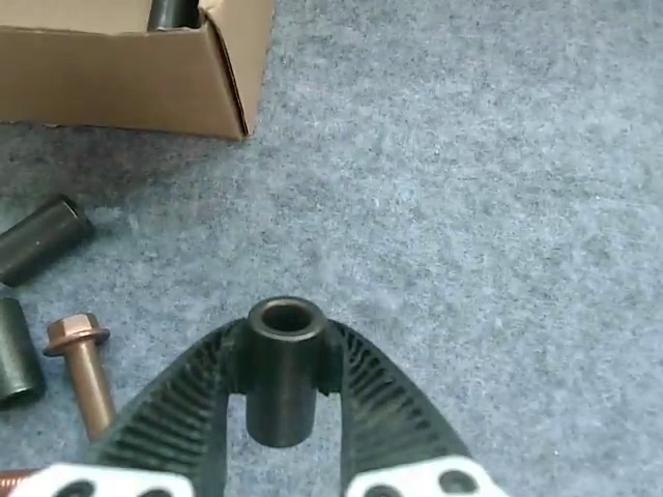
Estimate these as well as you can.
Based on this photo, what's the distance between the surface at x=261, y=456 and the surface at x=593, y=415, in m? ~0.111 m
Now find how far the surface at x=310, y=343 is from the surface at x=272, y=61. (Unit: m) ~0.139 m
how far away is the surface at x=261, y=456 from the camera in this shot
(Unit: m) ~0.154 m
State how much farther from the camera the surface at x=185, y=291 is than the surface at x=310, y=343. (Unit: m) ~0.062 m
Could you estimate how far the surface at x=272, y=61 is from the camera, in m? ~0.204 m
Please tell me the depth of the surface at x=62, y=53 as seen from the camera. (Unit: m) ~0.145 m
Give an estimate of the distance between the surface at x=62, y=53 and the surface at x=496, y=233. (Unit: m) ~0.158 m
What's the distance to the surface at x=593, y=415 from the camera position, in m? ~0.158 m
